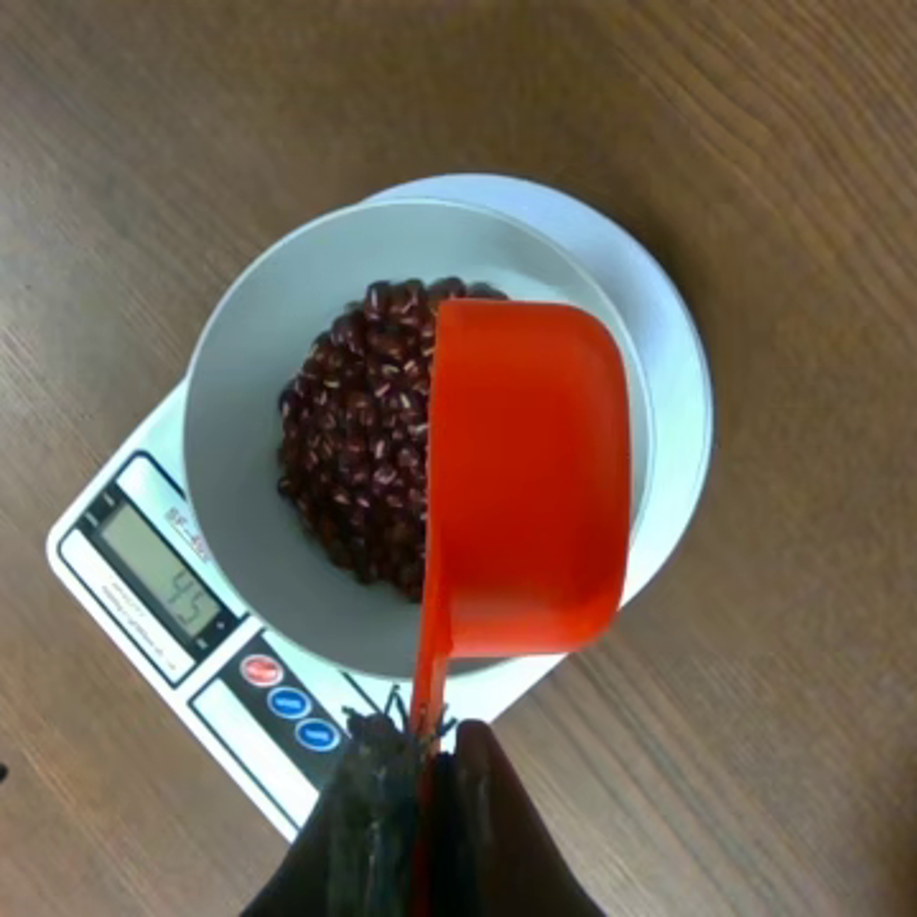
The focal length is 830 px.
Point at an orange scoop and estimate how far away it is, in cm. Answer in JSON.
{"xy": [528, 390], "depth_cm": 11.4}
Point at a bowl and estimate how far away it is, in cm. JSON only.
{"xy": [385, 240], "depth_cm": 22.3}
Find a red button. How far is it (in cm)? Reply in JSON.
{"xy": [261, 671], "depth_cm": 28.4}
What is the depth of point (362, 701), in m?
0.274
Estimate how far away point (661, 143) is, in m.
0.277
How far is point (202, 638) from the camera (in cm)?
28.9
